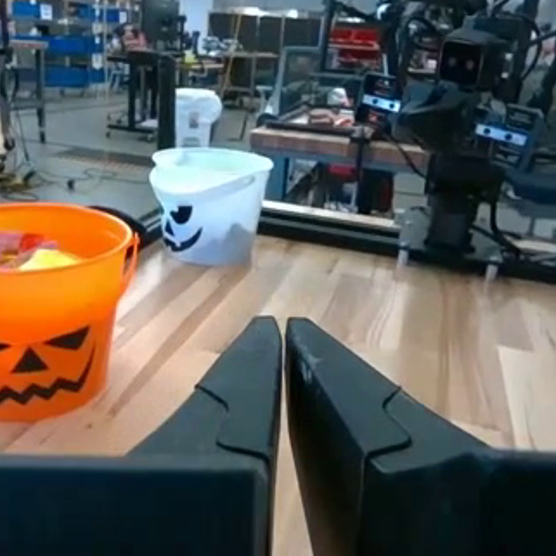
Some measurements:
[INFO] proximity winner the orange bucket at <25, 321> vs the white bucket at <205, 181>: The orange bucket.
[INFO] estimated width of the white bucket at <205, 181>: 12.1 cm.
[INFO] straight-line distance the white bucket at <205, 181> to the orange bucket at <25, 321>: 33.4 cm.
